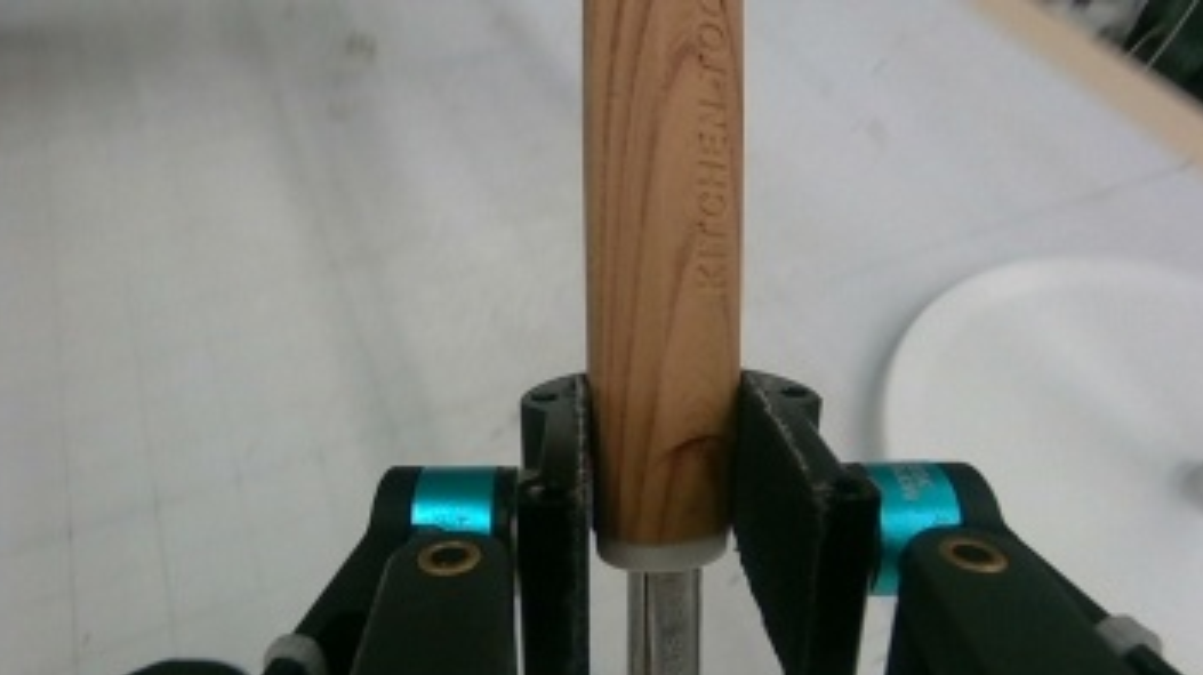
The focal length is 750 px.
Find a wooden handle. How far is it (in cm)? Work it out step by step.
Position in the image: (663, 42)
Edge pixels: (591, 284), (738, 284)
Apparent span = 738 - 591 = 147 px
True span: about 1.8 cm
Depth = focal length * true span / apparent span = 750 * 1.8 / 147 = 9.2 cm
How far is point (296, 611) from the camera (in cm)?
20.2
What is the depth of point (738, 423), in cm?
9.8
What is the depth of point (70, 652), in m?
0.19
